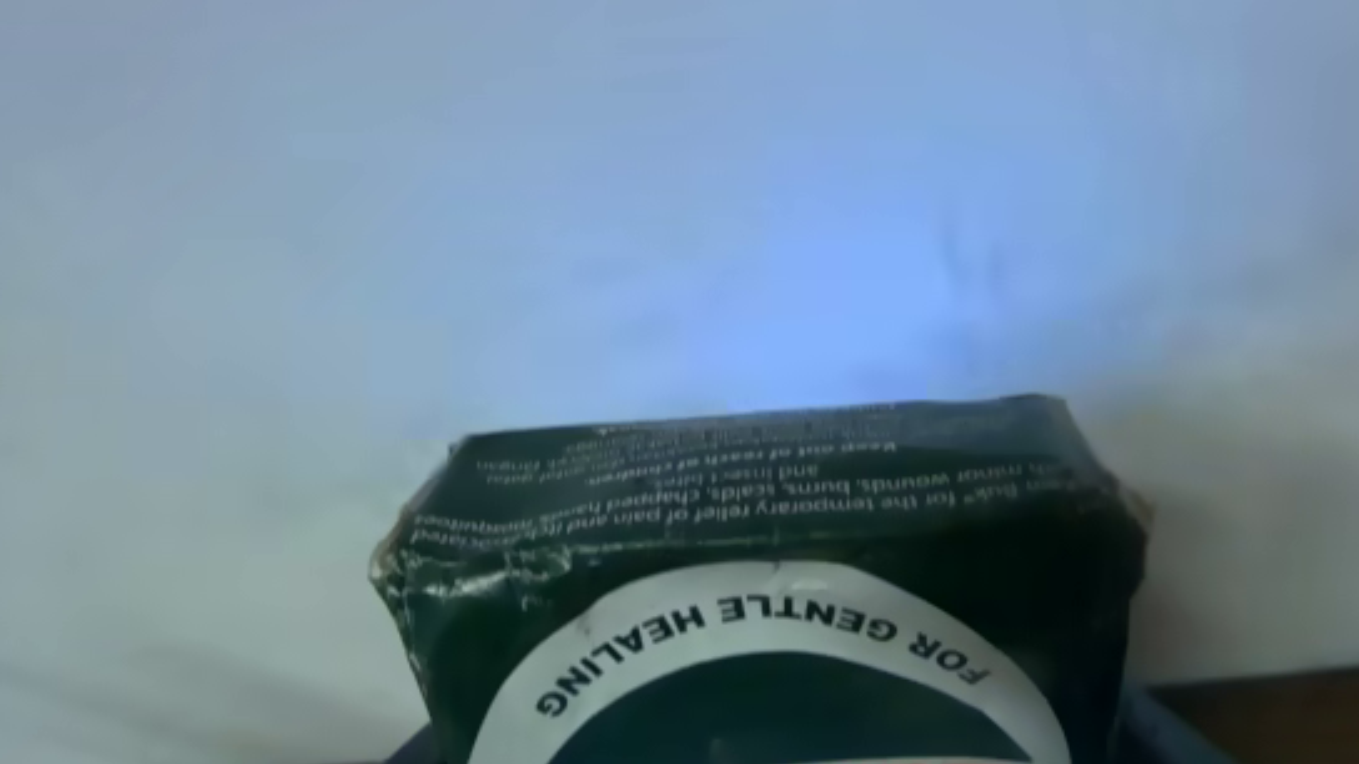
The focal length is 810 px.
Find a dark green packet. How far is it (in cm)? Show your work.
Pixel: (763, 620)
Endpoints: (408, 647), (1122, 647)
Span in the image = 1122 − 408 = 714 px
Real span ≈ 5.8 cm
Distance from the camera = focal length × real span / span in the image = 810 × 5.8 / 714 = 6.6 cm
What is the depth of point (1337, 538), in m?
0.20
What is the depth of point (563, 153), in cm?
15.7
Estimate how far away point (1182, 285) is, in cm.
16.0
